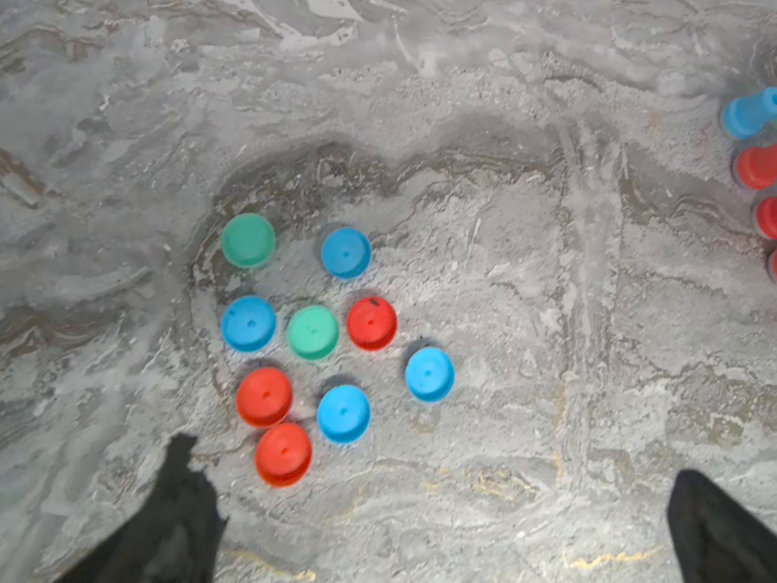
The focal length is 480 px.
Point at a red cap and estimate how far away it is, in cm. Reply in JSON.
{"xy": [284, 456], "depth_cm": 23.2}
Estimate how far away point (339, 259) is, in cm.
25.4
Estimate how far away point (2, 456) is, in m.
0.21
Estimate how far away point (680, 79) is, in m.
0.33
